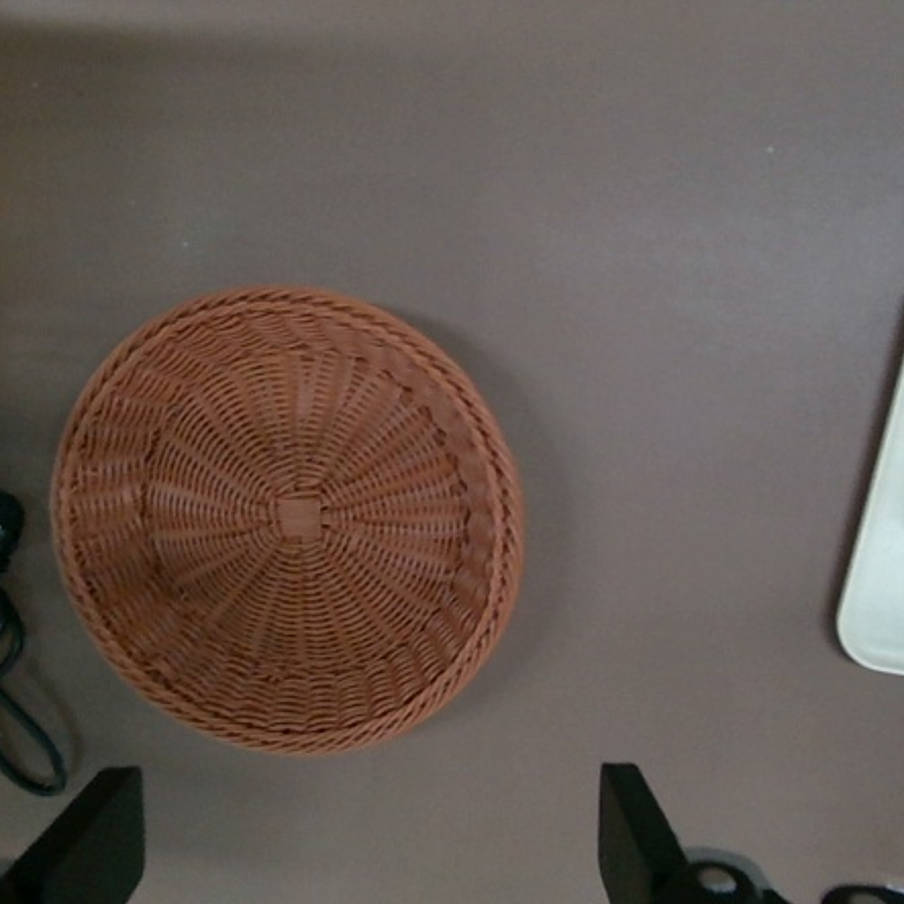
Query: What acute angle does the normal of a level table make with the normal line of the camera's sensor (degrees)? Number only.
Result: 11
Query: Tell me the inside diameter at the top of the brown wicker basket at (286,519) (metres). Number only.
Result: 0.27
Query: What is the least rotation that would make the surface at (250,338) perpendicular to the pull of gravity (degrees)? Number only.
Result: 59
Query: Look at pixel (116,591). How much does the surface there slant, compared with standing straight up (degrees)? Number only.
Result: 33
